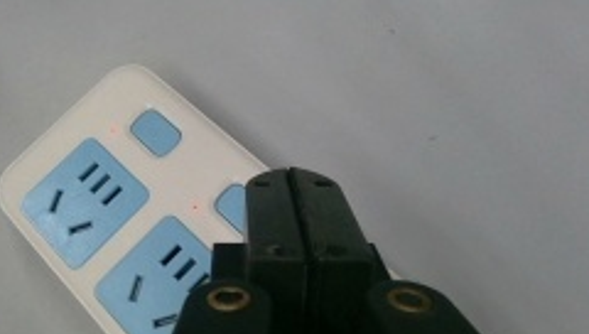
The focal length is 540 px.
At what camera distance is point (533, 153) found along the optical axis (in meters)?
0.195

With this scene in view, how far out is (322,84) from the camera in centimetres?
21.3

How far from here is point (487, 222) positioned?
0.186 meters

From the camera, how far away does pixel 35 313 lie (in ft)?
0.606

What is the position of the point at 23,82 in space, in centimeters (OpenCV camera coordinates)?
(-12.1, -3.8, 22.6)

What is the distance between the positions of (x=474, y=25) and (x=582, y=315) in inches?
4.38

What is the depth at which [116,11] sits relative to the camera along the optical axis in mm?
237

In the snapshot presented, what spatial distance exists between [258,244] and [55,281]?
0.469 ft

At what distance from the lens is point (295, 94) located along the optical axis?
21.2 centimetres

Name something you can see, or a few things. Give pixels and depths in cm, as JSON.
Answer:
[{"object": "strip", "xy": [106, 222], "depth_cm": 16.5}]

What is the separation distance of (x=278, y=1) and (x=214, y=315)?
18.8 centimetres

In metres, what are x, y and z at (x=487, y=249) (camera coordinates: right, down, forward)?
(0.062, 0.027, 0.183)

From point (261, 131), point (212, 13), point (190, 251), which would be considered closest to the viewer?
point (190, 251)

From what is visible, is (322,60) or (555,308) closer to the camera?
(555,308)

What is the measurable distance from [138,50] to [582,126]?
0.571ft

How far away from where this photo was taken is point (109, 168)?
0.566 ft

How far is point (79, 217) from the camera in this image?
166 mm

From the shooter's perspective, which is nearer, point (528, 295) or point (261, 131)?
point (528, 295)
